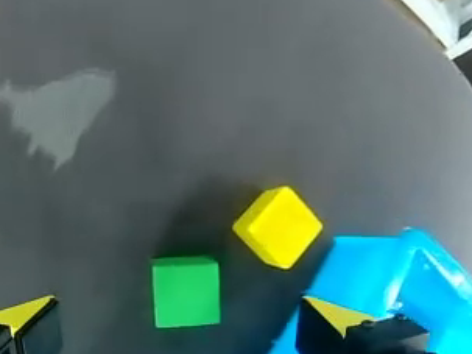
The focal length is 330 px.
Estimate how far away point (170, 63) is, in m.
0.18
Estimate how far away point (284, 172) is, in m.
0.18
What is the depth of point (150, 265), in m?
0.17
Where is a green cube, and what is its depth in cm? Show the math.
Location: (184, 293)
Endpoints: (151, 294), (218, 290)
Apparent span = sqrt((218 - 151)^2 + (294 - 290)^2) = 67 px
Real span ≈ 2.9 cm
Depth = focal length * real span / apparent span = 330 * 2.9 / 67 = 14.3 cm
